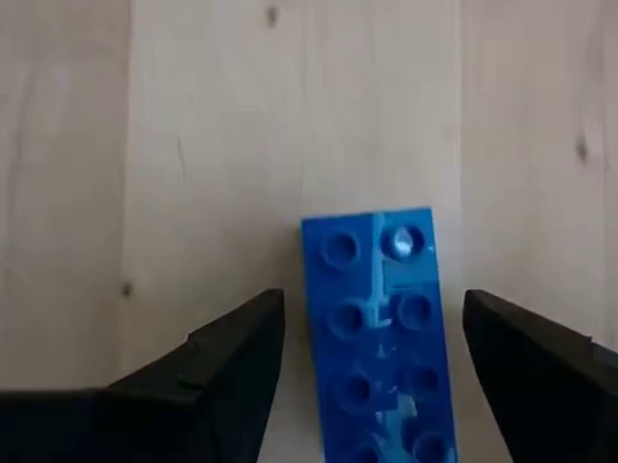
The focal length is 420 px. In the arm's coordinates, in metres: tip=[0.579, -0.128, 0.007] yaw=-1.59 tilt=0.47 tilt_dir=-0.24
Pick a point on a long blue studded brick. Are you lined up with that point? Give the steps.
Long blue studded brick: pixel (380, 337)
Where the gripper would land: (381, 303)
Error right in the picture ≈ -0.004 m
Error up in the picture ≈ -0.006 m
Picture right, in the arm's axes = (cos(yaw), sin(yaw)) = (cos(-1.59), sin(-1.59)) = (-0.019, -1.000)
Picture up, in the arm's axes = (-sin(yaw), cos(yaw)) = (1.000, -0.019)
Move = error right · picture right + error up · picture up = -0.004 · (-0.019, -1.000) + (-0.006) · (1.000, -0.019) = (-0.006, 0.004) m
Goal = tip + move = (0.579, -0.128) + (-0.006, 0.004) = (0.573, -0.124) m
Distance to move = √((-0.006)² + 0.004²) = 0.007 m
Lined up (within 0.02 m)? 0.007 < 0.02, so yes
